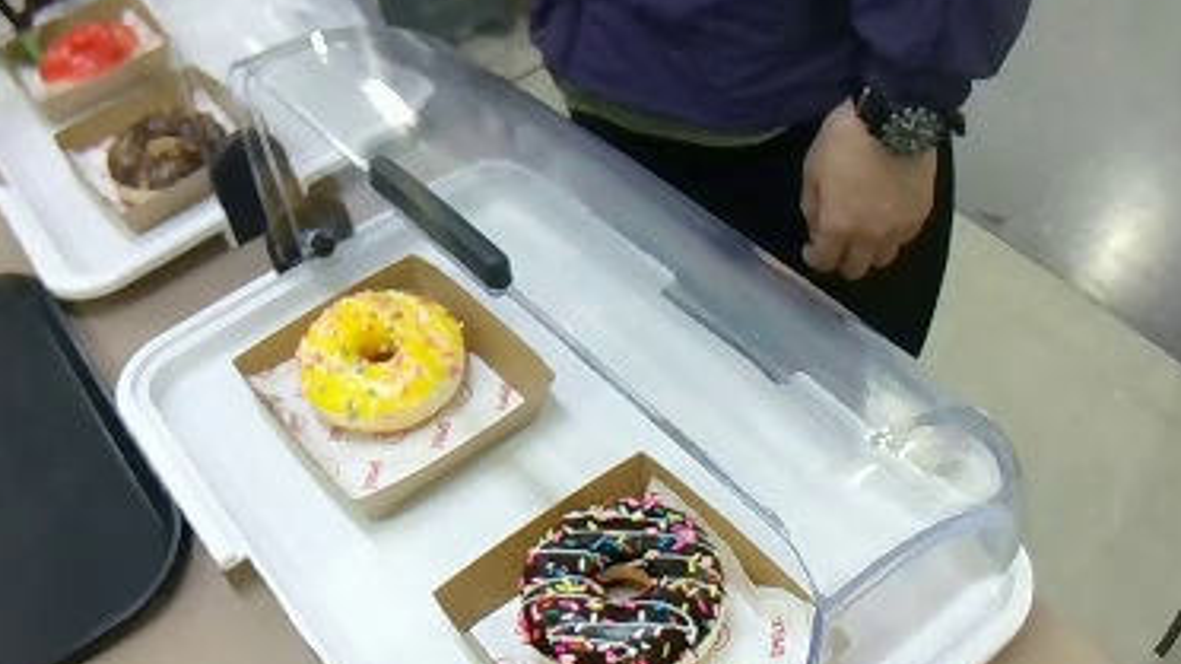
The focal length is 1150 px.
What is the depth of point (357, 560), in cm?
57.5
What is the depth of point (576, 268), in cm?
48.4
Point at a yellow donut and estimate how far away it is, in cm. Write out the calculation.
Location: (382, 357)
Edge pixels: (300, 363), (465, 363)
Size in pixels = 465 - 300 = 165 px
Actual size ≈ 9.2 cm
Depth = focal length × actual size / size in pixels = 1150 × 9.2 / 165 = 64.1 cm
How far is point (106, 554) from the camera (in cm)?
60.9
